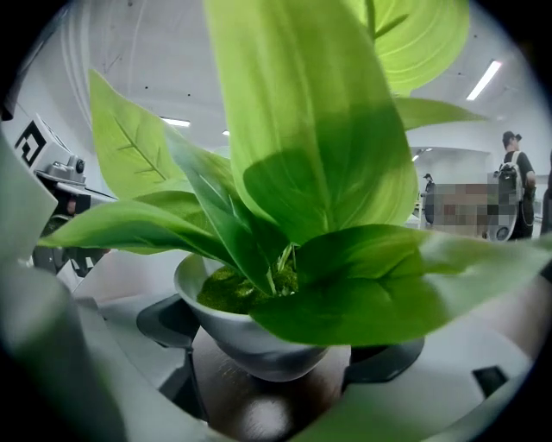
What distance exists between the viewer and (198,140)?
3.246 meters

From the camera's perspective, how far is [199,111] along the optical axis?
2.520 metres
